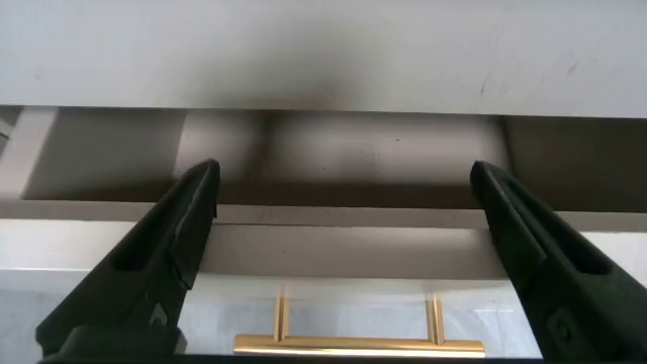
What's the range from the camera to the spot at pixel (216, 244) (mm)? 150mm
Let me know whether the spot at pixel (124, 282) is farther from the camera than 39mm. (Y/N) Y
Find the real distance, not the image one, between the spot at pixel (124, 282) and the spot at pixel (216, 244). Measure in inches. 2.7in
